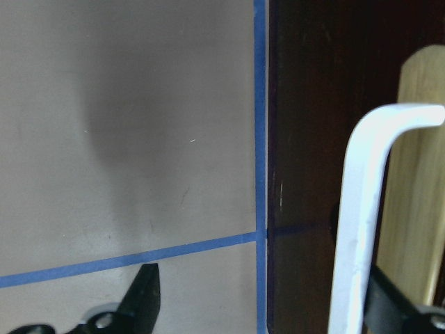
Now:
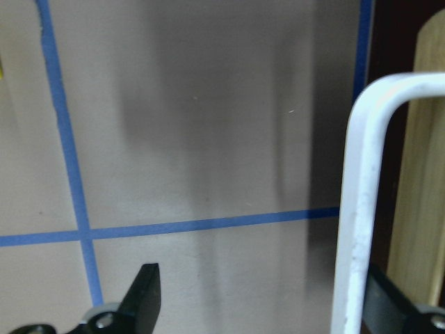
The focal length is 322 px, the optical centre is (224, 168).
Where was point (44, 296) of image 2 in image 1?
out of view
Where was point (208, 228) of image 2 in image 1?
[114, 266]
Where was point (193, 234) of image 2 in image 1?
[98, 274]
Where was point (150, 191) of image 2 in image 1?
[43, 232]
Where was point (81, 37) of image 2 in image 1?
out of view
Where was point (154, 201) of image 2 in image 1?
[49, 242]
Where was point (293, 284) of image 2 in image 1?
[214, 315]
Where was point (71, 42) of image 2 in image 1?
out of view
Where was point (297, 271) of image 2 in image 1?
[217, 301]
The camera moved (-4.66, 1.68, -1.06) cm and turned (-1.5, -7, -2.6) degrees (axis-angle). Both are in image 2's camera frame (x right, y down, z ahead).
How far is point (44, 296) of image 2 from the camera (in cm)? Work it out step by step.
Match in image 1: out of view, so can't triangulate
Depth by eye ≈ 28.5 cm
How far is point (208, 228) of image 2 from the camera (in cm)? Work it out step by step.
Match in image 1: (114, 266)
Lens distortion: small
With the camera's turn undone = (114, 266) rotated by (1.5, 7, 2.6) degrees = (153, 250)
Shift in x = 153 - 208 = -55 px
Pixels from centre = 153 - 224 = -71 px
Depth = (focal length × move right - pixels from centre × move ahead) / shift = (322 × (-4.66) - (-71) × (-1.06)) / (-55) = (-1500.52 - 75.26) / (-55) = -1575.78 / (-55) = 28.7 cm
